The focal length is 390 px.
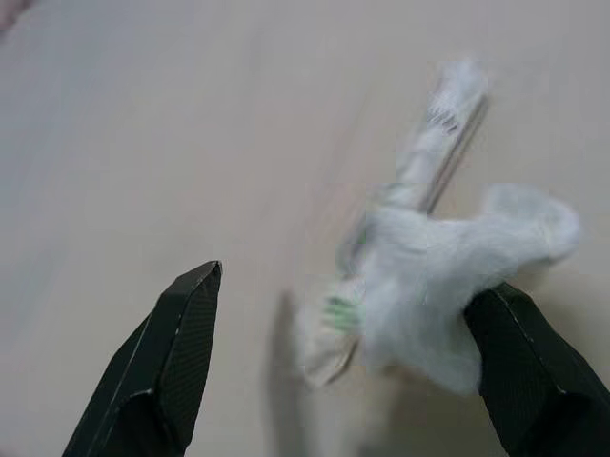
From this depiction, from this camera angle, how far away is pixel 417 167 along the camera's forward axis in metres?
0.14

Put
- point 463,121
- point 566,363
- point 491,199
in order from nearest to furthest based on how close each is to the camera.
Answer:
1. point 566,363
2. point 491,199
3. point 463,121

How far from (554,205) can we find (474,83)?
79 millimetres

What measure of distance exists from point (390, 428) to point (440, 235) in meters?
0.06

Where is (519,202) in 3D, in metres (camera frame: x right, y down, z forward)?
(0.051, -0.005, 0.091)

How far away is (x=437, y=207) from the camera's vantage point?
0.441 ft

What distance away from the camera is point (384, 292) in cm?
9.5

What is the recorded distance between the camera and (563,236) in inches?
3.24

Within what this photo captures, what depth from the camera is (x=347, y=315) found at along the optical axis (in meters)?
0.13

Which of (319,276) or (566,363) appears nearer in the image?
(566,363)

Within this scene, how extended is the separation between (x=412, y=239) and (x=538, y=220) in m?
0.03

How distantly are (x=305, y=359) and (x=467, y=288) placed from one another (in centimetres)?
6.9

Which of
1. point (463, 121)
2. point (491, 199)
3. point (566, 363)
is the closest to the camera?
point (566, 363)

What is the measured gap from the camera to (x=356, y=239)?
0.14 m

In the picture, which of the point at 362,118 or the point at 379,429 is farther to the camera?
the point at 362,118

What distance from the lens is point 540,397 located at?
0.07 m

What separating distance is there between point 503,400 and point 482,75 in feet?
0.41

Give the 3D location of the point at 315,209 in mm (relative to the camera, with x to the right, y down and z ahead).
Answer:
(4, -5, 162)

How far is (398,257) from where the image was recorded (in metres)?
0.10

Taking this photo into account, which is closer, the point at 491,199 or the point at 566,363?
the point at 566,363

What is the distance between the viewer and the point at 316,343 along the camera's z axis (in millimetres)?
131

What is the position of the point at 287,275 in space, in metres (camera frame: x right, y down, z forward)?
(-0.007, 0.021, 0.150)

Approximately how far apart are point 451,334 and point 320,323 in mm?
58
